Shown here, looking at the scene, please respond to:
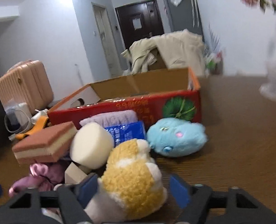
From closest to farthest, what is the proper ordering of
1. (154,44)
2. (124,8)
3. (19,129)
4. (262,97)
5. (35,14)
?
(262,97)
(19,129)
(154,44)
(35,14)
(124,8)

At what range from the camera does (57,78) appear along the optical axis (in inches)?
117.23

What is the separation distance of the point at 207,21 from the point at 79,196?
2631 millimetres

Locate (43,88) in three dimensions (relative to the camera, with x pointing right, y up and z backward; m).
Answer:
(-0.419, 0.119, -0.662)

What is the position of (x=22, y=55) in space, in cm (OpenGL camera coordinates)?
(-247.0, 132.9, -287.5)

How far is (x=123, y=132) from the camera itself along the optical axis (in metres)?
0.251

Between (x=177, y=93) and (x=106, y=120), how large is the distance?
12.7 cm

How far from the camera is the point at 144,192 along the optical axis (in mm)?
133

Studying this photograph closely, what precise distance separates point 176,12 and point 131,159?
3.069 metres

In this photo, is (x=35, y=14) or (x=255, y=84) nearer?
(x=255, y=84)

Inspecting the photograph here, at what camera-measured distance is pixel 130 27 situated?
172.03 inches

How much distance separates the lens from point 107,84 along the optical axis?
1.783 feet

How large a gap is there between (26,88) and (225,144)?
0.713m

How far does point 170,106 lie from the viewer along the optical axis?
283 mm

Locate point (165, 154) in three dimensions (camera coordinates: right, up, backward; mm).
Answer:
(38, -58, -225)

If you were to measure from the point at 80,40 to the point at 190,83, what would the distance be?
107.87 inches

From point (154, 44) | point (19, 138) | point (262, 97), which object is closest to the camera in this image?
point (262, 97)

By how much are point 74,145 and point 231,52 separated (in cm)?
163.4

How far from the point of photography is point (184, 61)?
41.46 inches

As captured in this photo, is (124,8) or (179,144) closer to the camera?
(179,144)

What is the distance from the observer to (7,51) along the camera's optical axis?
2.870 m

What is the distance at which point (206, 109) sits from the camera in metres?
0.354

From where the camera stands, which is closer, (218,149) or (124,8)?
(218,149)
